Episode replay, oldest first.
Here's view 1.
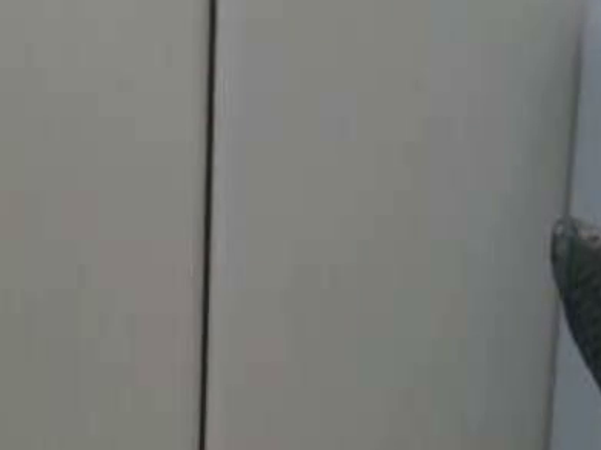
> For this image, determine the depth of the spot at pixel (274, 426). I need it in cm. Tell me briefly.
78.4 cm.
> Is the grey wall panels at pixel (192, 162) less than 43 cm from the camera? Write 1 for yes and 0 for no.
0
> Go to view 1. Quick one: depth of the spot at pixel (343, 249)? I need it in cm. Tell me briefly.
Depth: 78.3 cm.
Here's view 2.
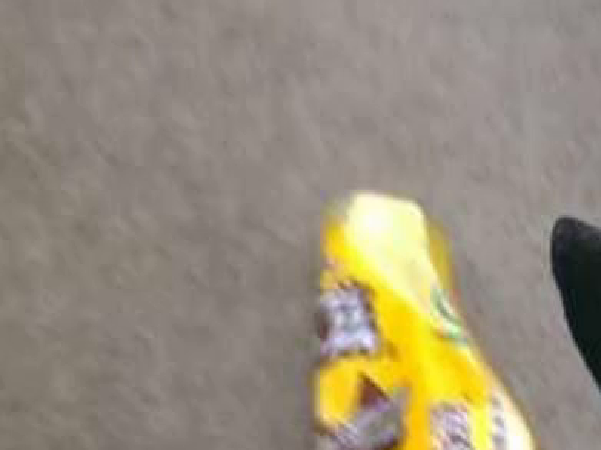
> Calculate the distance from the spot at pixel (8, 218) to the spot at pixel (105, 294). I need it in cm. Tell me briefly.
~4.5 cm
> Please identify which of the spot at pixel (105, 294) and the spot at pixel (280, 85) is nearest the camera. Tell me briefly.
Going with the spot at pixel (105, 294).
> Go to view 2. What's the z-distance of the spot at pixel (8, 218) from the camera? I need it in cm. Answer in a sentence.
It's 26.8 cm away.
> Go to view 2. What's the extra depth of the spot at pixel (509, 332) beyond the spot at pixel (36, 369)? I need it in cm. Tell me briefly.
About 5.0 cm further away.
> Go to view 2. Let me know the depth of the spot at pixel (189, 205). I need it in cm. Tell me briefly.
28.9 cm from the camera.
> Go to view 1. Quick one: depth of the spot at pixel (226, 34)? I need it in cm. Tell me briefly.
Approximately 73.4 cm.
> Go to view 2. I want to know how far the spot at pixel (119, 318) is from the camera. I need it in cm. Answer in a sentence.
Its depth is about 25.9 cm.
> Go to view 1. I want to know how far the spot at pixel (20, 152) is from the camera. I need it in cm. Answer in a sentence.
I'd estimate 69.7 cm.
